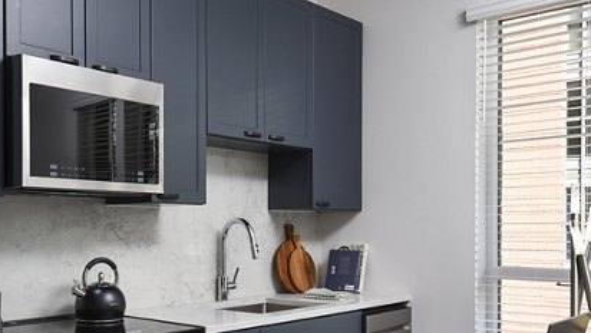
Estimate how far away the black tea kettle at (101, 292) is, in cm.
264.1
